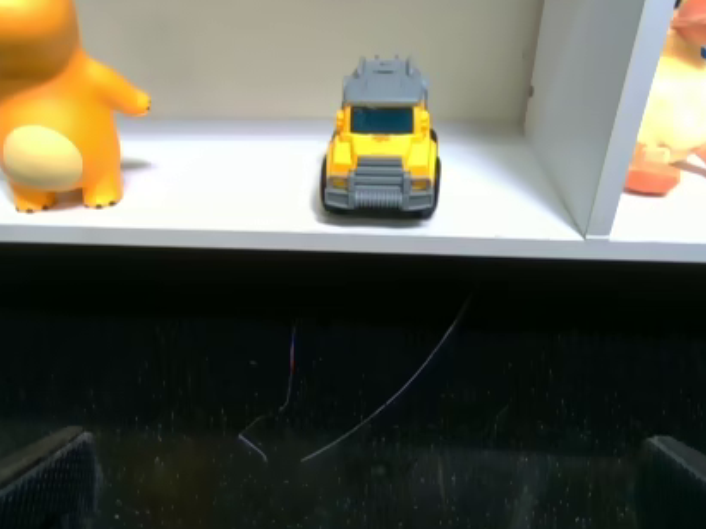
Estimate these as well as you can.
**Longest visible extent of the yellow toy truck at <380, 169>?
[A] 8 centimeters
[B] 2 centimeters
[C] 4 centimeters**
A

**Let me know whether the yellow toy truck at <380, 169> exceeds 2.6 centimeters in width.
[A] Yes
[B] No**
A

